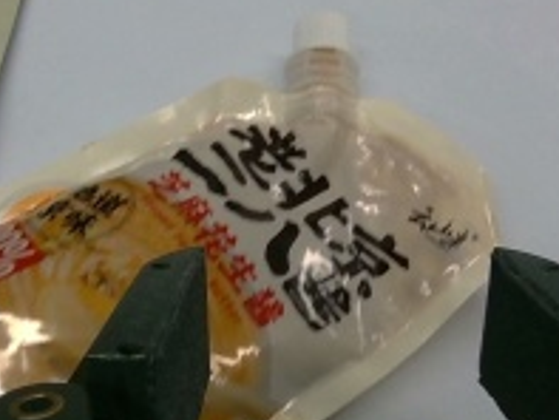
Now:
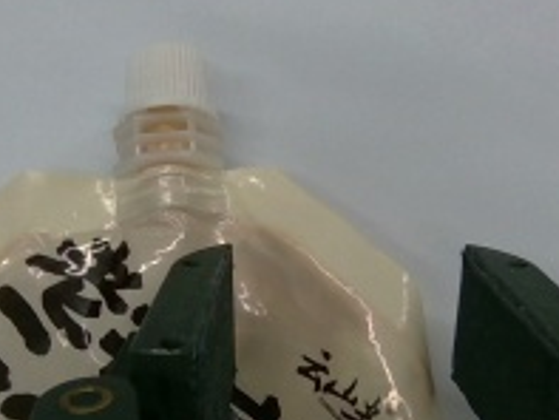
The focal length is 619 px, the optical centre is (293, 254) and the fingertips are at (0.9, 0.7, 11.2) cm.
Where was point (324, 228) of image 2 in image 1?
[425, 141]
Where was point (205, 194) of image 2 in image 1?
[347, 110]
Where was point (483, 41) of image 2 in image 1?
[531, 52]
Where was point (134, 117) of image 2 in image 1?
[306, 53]
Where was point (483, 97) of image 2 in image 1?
[529, 86]
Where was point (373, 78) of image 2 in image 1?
[456, 60]
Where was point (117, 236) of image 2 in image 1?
[286, 128]
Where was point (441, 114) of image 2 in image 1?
[500, 91]
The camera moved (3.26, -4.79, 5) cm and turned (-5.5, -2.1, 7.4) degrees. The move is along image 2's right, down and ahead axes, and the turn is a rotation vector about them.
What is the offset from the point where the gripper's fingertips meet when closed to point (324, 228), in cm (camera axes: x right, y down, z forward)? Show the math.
In image 1: (425, 141)
Lens distortion: small
Corrected for the turn = (425, 141) rotated by (5.5, 2.1, -7.4) degrees = (432, 59)
Disparity in y = 59 − 228 = -169 px
Pixels from centre = 59 − 254 = -195 px
Depth = (focal length × move down − pixels from centre × move ahead) ÷ disparity = (619 × (-4.79) − (-195) × 5) ÷ (-169) = (-2965.01 − (-975)) ÷ (-169) = -1990.01 ÷ (-169) = 11.8 cm
Right of the camera = (x − centre x) × depth ÷ focal length = (324 − 293) × 11.8 ÷ 619 = 0.6 cm
Down from the camera = (y − centre y) × depth ÷ focal length = (228 − 254) × 11.8 ÷ 619 = -0.5 cm
From the fingertips = (right, down, depth) − fingertips = (0.6, -0.5, 11.8) − (0.9, 0.7, 11.2) = (-0.3, -1.2, 0.6) cm
Would the fingertips close on that exact spot? maybe
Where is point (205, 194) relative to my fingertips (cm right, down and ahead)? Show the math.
In image 1: (347, 110)
Lens distortion: small
Corrected for the turn = (347, 110) rotated by (5.5, 2.1, -7.4) degrees = (348, 38)
Disparity in y = 38 − 194 = -156 px
Pixels from centre = 38 − 254 = -216 px
Depth = (focal length × move down − pixels from centre × move ahead) ÷ disparity = (619 × (-4.79) − (-216) × 5) ÷ (-156) = (-2965.01 − (-1080)) ÷ (-156) = -1885.01 ÷ (-156) = 12.1 cm
Right of the camera = (x − centre x) × depth ÷ focal length = (205 − 293) × 12.1 ÷ 619 = -1.7 cm
Down from the camera = (y − centre y) × depth ÷ focal length = (194 − 254) × 12.1 ÷ 619 = -1.2 cm
From the fingertips = (right, down, depth) − fingertips = (-1.7, -1.2, 12.1) − (0.9, 0.7, 11.2) = (-2.6, -1.9, 0.9) cm
Would the fingertips close on that exact spot? maybe
